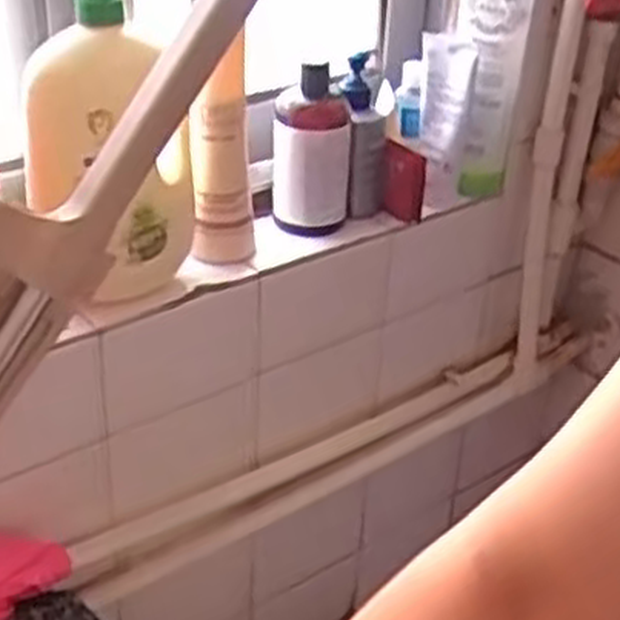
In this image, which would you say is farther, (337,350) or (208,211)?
(337,350)

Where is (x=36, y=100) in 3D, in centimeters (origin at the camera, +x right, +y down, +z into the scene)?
(-18.8, -14.4, 69.5)

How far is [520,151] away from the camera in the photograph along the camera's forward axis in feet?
3.15

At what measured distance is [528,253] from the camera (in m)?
1.03

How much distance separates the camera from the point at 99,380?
0.78m

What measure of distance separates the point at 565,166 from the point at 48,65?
53.6 cm

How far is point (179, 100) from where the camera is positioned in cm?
63.4

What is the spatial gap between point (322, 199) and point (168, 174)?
7.30 inches

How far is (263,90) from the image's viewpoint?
924 mm

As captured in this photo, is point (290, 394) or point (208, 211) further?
point (290, 394)

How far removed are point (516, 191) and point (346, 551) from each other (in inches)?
16.95

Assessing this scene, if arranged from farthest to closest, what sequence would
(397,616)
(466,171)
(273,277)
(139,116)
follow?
(466,171)
(273,277)
(139,116)
(397,616)

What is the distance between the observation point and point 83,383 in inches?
30.30

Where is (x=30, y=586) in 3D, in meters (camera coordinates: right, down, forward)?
(-0.204, 0.202, 0.741)

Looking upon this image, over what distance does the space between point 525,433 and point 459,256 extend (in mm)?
317

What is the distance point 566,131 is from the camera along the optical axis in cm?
97.5

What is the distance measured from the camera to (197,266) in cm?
82.7

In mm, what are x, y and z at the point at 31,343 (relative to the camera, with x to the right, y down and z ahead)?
(-185, 22, 673)

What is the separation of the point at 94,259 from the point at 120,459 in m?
0.22

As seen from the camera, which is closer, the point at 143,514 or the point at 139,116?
the point at 139,116

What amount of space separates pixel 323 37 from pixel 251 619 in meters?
0.60

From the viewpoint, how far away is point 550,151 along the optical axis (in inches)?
38.53

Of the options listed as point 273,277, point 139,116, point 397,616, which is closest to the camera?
point 397,616
